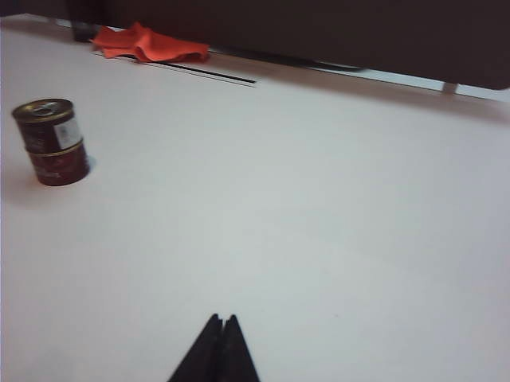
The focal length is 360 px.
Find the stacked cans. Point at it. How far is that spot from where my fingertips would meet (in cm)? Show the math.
Where the fingertips would meet: pixel (225, 330), depth: about 9.6 cm
Stacked cans: pixel (52, 142), depth: about 34.9 cm
Forward = object depth - fingertip depth = 34.9 - 9.6 = 25.3 cm
Right of the fingertips: about -19.0 cm
Down from the fingertips: about -8.2 cm
Distance = sqrt(forward^2 + right^2 + down^2) = sqrt(25.3^2 + (-19.0)^2 + (-8.2)^2) = 32.7 cm
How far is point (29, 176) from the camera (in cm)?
38.5
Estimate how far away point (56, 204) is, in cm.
34.7
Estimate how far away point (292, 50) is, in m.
0.728
